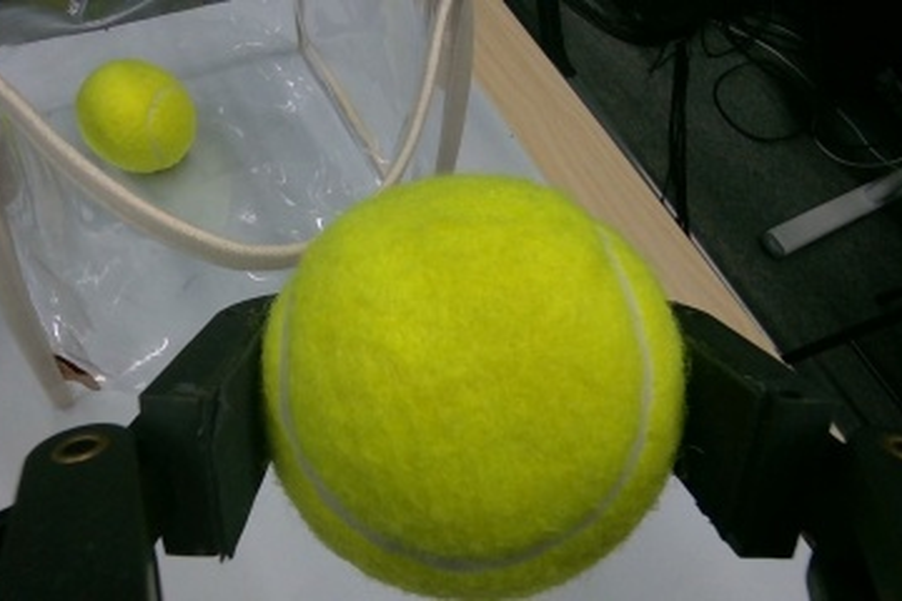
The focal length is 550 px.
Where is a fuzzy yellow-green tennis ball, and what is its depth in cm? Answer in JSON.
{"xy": [474, 346], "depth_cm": 6.9}
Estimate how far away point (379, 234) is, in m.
0.079
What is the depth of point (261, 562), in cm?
28.0
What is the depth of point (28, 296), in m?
0.210
